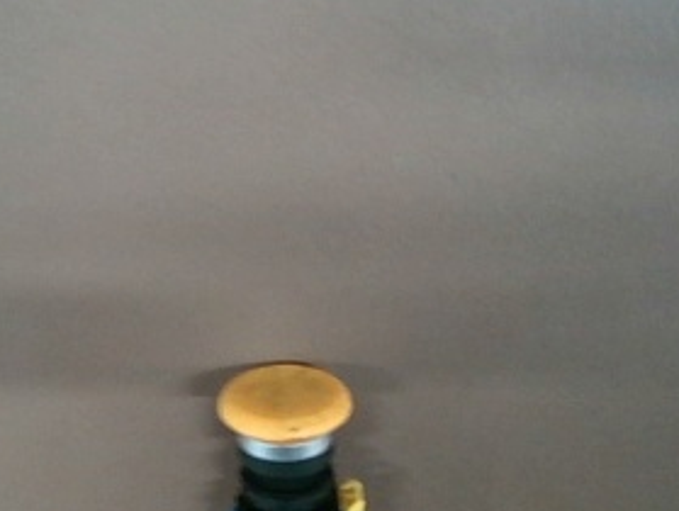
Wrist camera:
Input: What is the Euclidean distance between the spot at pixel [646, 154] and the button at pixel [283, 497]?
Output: 148 mm
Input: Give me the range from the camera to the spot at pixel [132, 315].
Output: 286 mm
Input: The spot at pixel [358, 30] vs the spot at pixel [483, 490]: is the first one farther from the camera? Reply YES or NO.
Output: NO
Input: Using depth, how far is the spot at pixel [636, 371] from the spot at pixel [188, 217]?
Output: 152 mm
